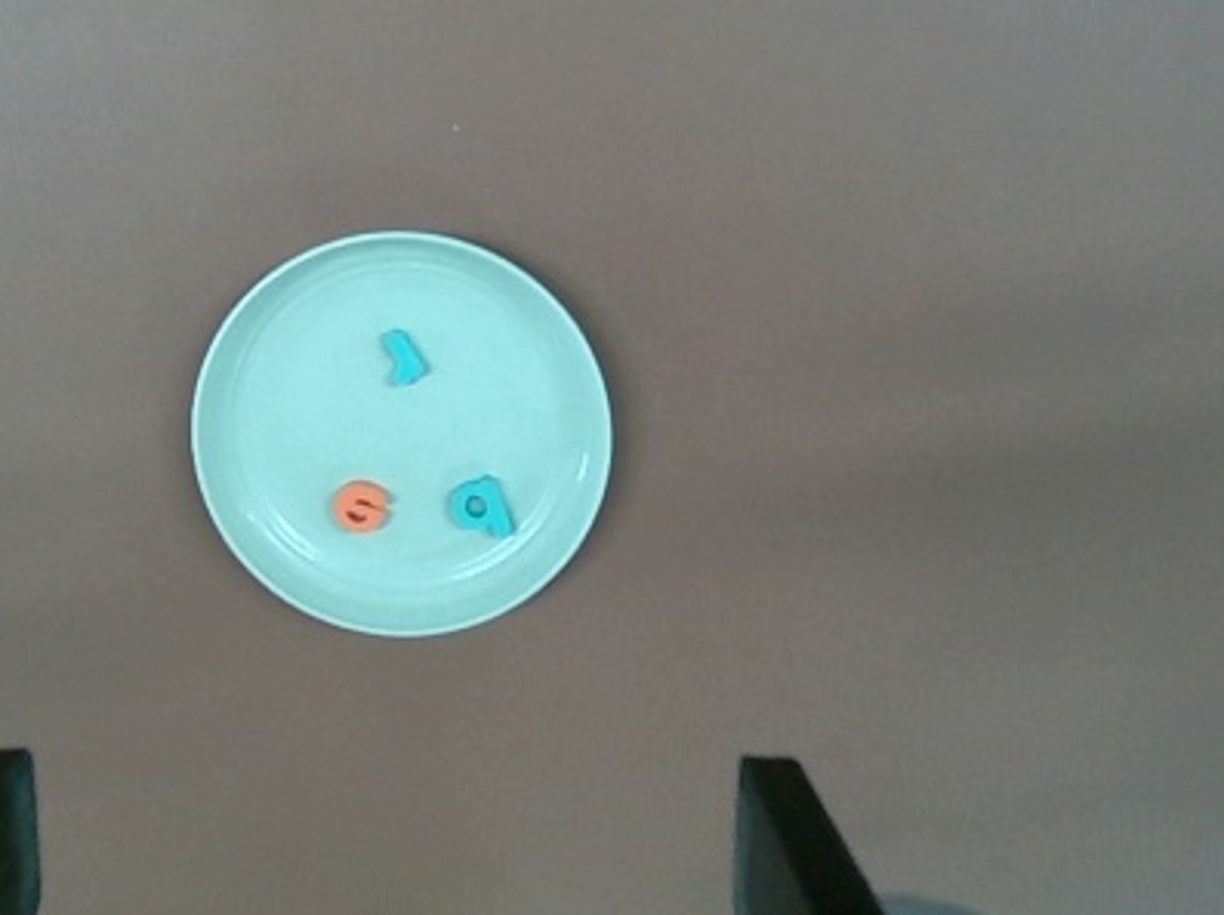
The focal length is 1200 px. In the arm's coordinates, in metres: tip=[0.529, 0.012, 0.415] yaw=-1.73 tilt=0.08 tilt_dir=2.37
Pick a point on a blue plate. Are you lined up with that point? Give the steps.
Blue plate: at (402, 361)
Where the gripper would land: (485, 317)
Error right in the picture: about -0.040 m
Error up in the picture: about -0.022 m
Picture right, in the arm's axes = (cos(yaw), sin(yaw)) = (cos(-1.73), sin(-1.73)) = (-0.159, -0.987)
Picture up, in the arm's axes = (-sin(yaw), cos(yaw)) = (0.987, -0.159)
Move = error right * picture right + error up * picture up = -0.040 * (-0.159, -0.987) + (-0.022) * (0.987, -0.159) = (-0.015, 0.043) m
Target = tip + move = (0.529, 0.012) + (-0.015, 0.043) = (0.514, 0.055) m
Length of the move = sqrt((-0.015)^2 + 0.043^2) = 0.046 m
Lined up (within 0.02 m)? 0.046 >= 0.02, so no
